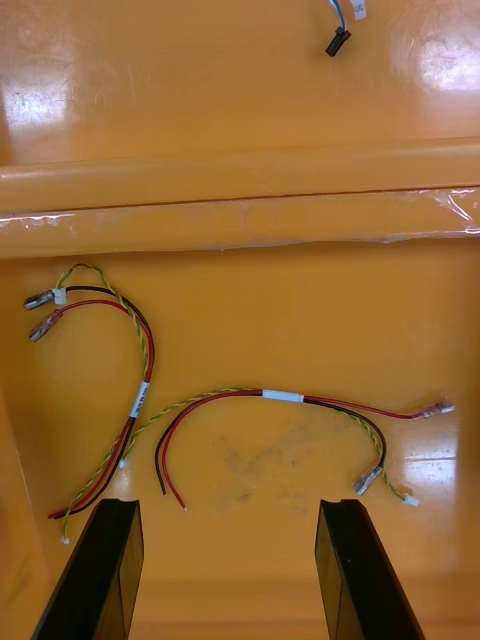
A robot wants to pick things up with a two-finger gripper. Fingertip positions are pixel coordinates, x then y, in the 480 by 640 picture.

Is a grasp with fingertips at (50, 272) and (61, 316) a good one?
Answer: Yes

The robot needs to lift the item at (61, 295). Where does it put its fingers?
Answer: [[43, 252], [67, 335]]

